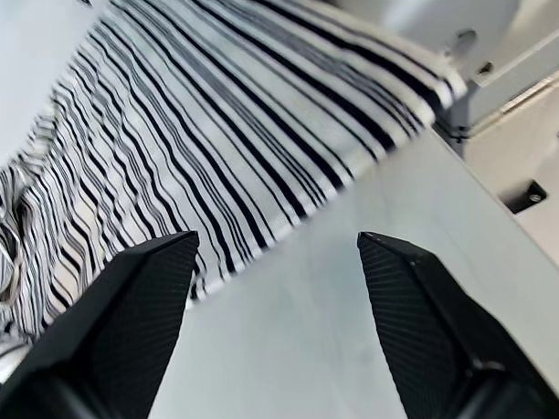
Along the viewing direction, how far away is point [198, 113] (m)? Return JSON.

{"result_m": 0.189}

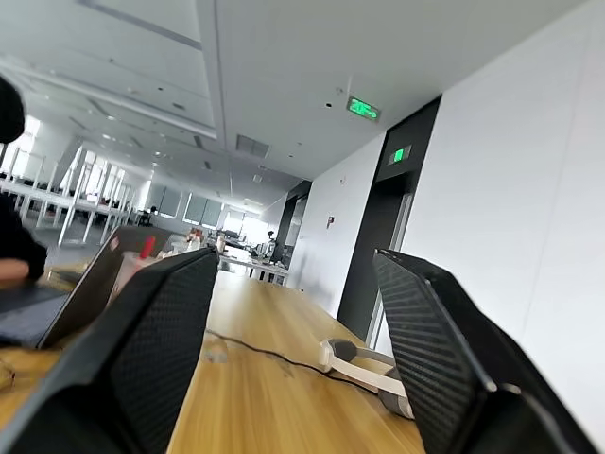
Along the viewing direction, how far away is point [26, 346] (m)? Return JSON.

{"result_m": 0.450}

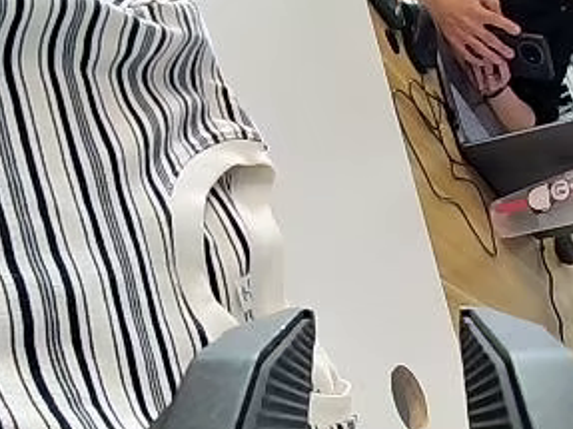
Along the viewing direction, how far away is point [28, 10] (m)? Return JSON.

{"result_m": 0.254}

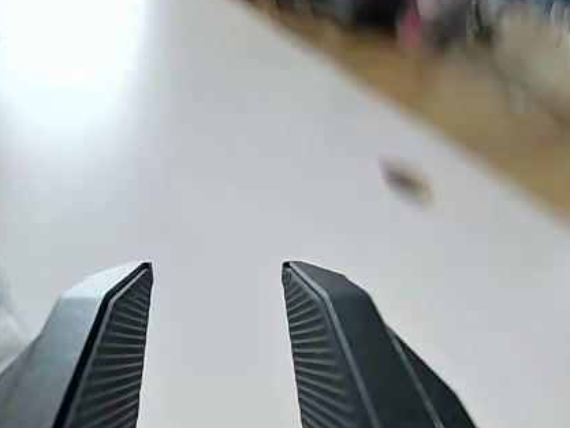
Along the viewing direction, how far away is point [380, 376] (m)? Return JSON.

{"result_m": 0.062}

